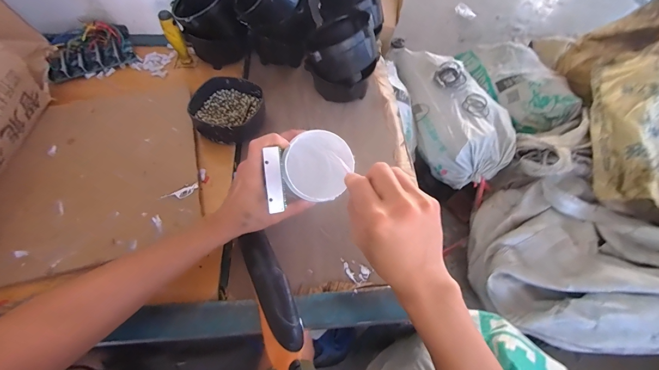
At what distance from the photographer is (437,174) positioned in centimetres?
125.0

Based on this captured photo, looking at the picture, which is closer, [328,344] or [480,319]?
[480,319]

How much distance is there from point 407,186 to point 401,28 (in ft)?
7.861

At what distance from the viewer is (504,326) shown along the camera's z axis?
53.8 centimetres

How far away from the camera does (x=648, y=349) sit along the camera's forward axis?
90.5 centimetres

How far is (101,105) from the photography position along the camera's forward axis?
573mm

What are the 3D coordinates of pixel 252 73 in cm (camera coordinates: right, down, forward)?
(-16.6, -24.3, 65.8)

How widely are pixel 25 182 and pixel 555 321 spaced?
1.344 meters

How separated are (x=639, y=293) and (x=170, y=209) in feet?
4.109

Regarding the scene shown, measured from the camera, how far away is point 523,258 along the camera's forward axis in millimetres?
1066

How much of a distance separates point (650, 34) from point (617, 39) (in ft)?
0.381

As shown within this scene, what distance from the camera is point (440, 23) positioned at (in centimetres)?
234.2

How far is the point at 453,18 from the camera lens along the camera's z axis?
237.1 centimetres

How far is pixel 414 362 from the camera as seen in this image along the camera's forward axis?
45.8 centimetres

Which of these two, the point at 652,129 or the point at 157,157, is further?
the point at 652,129

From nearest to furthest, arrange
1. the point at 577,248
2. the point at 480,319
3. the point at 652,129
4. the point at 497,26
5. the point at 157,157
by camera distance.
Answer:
the point at 157,157
the point at 480,319
the point at 577,248
the point at 652,129
the point at 497,26

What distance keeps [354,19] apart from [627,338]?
3.849ft

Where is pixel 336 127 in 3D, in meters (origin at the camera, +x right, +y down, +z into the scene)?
(0.013, -0.110, 0.582)

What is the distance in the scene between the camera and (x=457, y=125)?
3.852ft

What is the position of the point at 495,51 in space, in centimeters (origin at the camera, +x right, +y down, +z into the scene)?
(89.8, -72.2, 163.9)

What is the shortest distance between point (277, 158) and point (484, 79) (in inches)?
63.76

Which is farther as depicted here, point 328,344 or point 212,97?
point 328,344

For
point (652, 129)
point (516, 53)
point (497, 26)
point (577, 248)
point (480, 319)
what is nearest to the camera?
point (480, 319)
